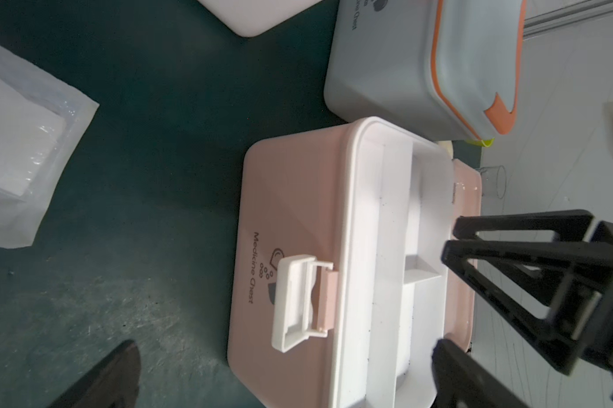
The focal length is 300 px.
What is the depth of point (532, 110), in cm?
69.0
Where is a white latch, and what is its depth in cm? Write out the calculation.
Location: (294, 327)
Opposite edges: (302, 341), (308, 255)
Size in the image = sqrt((308 - 302)**2 + (341 - 255)**2) = 86 px
Actual size ~ 4.6 cm
Depth = focal length * actual size / size in the image = 300 * 4.6 / 86 = 16.0 cm
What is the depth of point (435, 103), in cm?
26.7
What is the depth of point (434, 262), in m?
0.28
